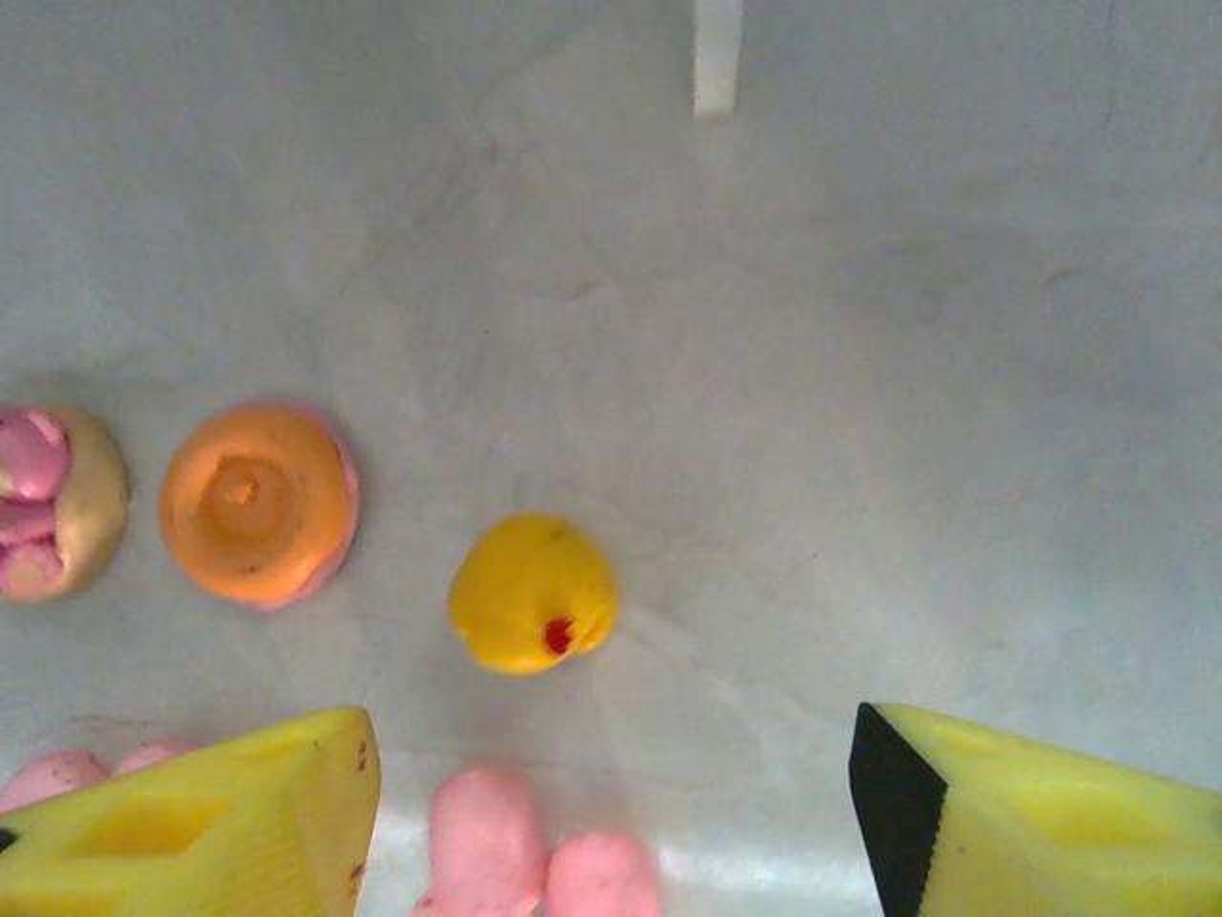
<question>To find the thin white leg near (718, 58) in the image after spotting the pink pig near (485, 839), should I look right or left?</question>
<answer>right</answer>
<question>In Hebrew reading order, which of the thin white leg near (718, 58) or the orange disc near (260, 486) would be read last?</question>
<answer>the orange disc</answer>
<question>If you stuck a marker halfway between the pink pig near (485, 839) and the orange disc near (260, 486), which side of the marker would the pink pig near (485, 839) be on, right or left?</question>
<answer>right</answer>
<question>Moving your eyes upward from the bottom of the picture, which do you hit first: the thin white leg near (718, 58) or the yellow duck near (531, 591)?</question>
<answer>the yellow duck</answer>
